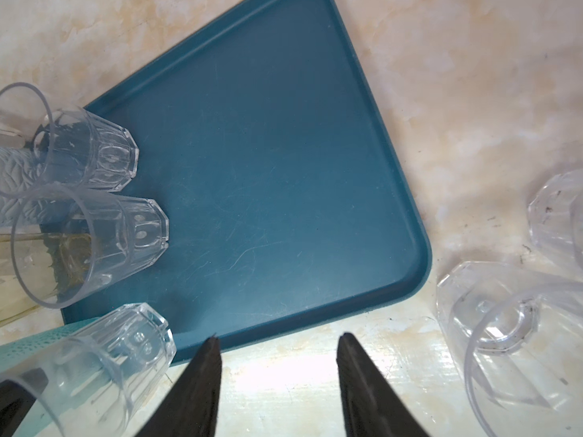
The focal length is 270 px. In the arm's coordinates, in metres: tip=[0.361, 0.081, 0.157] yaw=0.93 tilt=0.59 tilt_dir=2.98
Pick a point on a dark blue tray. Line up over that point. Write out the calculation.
Dark blue tray: pixel (269, 169)
Going straight down, the gripper lands at: (330, 272)
Offset right in the picture ≈ -0.055 m
Offset up in the picture ≈ 0.085 m
Picture right, in the arm's axes = (cos(yaw), sin(yaw)) = (cos(0.93), sin(0.93)) = (0.598, 0.802)
Picture up, in the arm's axes = (-sin(yaw), cos(yaw)) = (-0.802, 0.598)
Move = offset right · picture right + offset up · picture up = -0.055 · (0.598, 0.802) + 0.085 · (-0.802, 0.598) = (-0.101, 0.007) m
Target = tip + move = (0.361, 0.081) + (-0.101, 0.007) = (0.260, 0.088) m
Length of the move = √((-0.101)² + 0.007²) = 0.101 m
Already lined up (within 0.02 m)? 0.101 ≥ 0.02, so no
